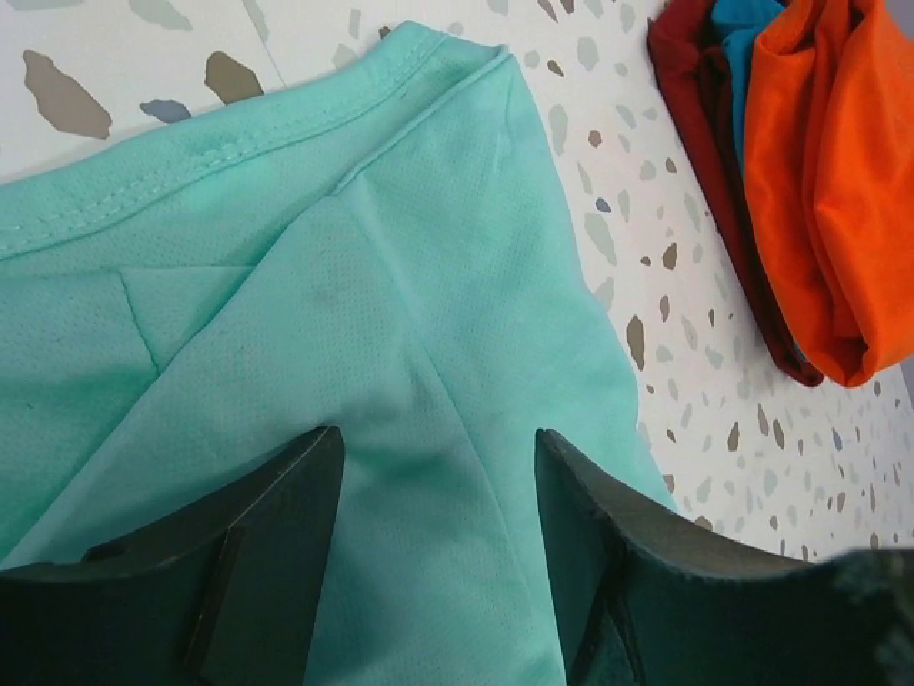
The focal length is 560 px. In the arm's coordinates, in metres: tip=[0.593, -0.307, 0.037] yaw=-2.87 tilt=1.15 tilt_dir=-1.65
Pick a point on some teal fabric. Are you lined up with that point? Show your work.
Teal fabric: pixel (340, 250)
Where the gripper would land if it went straight down: (414, 440)
Offset right in the image ≈ -0.025 m
Offset up in the image ≈ 0.049 m
Image right, in the arm's axes = (cos(yaw), sin(yaw)) = (cos(-2.87), sin(-2.87)) = (-0.963, -0.268)
Image up, in the arm's axes = (-sin(yaw), cos(yaw)) = (0.268, -0.963)
Move = offset right * image right + offset up * image up = -0.025 * (-0.963, -0.268) + 0.049 * (0.268, -0.963) = (0.037, -0.040) m
New position = tip + move = (0.593, -0.307) + (0.037, -0.040) = (0.630, -0.347) m
Length of the move = sqrt(0.037^2 + (-0.040)^2) = 0.054 m
Lined up (within 0.02 m)? 0.054 >= 0.02, so no
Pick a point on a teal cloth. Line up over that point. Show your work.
Teal cloth: pixel (740, 27)
Where the gripper would land if it went straight down: (414, 440)
Offset right in the image ≈ 0.189 m
Offset up in the image ≈ 0.220 m
Image right, in the arm's axes = (cos(yaw), sin(yaw)) = (cos(-2.87), sin(-2.87)) = (-0.963, -0.268)
Image up, in the arm's axes = (-sin(yaw), cos(yaw)) = (0.268, -0.963)
Move = offset right * image right + offset up * image up = 0.189 * (-0.963, -0.268) + 0.220 * (0.268, -0.963) = (-0.123, -0.263) m
New position = tip + move = (0.593, -0.307) + (-0.123, -0.263) = (0.470, -0.570) m
Length of the move = sqrt((-0.123)^2 + (-0.263)^2) = 0.290 m
Lined up to begin with (within 0.02 m)? 0.290 >= 0.02, so no
